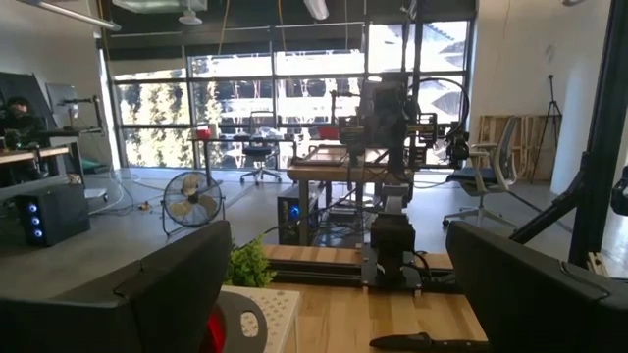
Q: Would you say the fan near (x=192, y=197) is wider than 0.88 ft? Return JSON.
A: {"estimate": true}
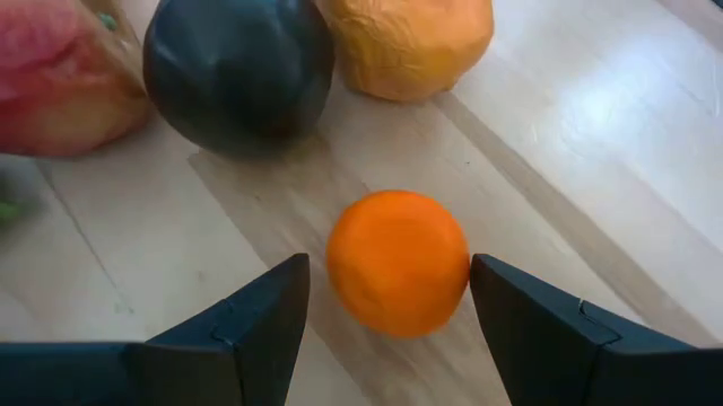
Q: Would you say the small orange is wider than 0.17 ft? Return JSON.
A: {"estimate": false}
